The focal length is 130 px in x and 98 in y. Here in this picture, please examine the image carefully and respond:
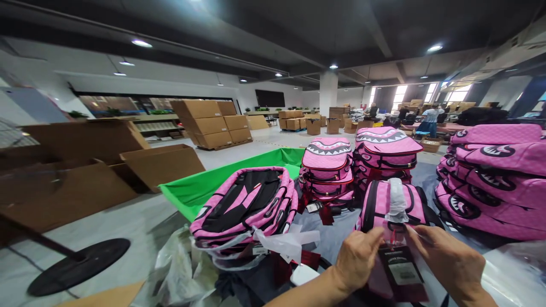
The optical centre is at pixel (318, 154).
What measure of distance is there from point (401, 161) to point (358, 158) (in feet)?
1.03

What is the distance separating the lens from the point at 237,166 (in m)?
2.26

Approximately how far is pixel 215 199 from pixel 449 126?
20.695 ft

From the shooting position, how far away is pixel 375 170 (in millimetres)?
759

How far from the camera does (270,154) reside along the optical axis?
2.60 meters

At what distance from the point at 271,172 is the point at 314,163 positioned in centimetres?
27.0

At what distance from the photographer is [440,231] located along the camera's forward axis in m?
0.25

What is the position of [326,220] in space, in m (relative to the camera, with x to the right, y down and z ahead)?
(0.045, 0.477, 0.725)

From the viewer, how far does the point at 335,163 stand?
839 millimetres

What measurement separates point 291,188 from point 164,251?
1.29 m

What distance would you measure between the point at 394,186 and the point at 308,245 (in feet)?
1.87

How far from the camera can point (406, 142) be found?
32.05 inches

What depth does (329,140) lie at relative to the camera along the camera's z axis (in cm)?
106.6

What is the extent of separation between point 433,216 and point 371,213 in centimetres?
13.8

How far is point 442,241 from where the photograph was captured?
0.770 feet

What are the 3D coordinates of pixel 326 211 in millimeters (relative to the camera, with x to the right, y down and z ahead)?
(52, 428, 760)

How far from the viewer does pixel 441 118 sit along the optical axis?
4111 millimetres

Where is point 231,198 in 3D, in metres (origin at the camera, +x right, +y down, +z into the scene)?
(-0.430, 0.290, 0.666)
